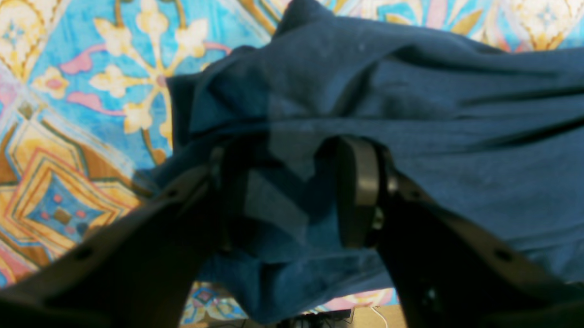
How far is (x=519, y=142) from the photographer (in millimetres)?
119

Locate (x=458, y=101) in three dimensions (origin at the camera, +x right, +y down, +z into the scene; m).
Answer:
(0.071, -0.027, 0.109)

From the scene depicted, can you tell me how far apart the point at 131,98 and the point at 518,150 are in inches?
7.05

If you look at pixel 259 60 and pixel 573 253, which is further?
pixel 573 253

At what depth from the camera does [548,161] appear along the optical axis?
0.119m

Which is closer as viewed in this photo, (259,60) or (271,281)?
(259,60)

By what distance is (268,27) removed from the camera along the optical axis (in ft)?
0.376

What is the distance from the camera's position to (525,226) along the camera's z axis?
0.127 metres

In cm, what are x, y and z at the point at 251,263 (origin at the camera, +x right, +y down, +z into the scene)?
(-2.0, 4.9, 13.0)

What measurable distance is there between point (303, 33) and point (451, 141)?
0.080 m

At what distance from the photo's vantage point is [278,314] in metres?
0.134

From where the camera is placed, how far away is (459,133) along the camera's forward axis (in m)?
0.114

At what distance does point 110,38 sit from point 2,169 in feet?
0.282

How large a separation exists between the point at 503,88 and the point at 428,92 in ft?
0.111

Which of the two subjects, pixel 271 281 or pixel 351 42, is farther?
pixel 271 281

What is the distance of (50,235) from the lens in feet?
0.460

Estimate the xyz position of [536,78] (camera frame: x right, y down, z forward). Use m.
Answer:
(0.104, -0.036, 0.108)

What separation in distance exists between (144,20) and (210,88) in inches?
1.63

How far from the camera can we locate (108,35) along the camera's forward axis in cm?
11.2

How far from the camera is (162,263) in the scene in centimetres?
7.2

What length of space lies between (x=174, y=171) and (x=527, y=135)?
0.164 metres
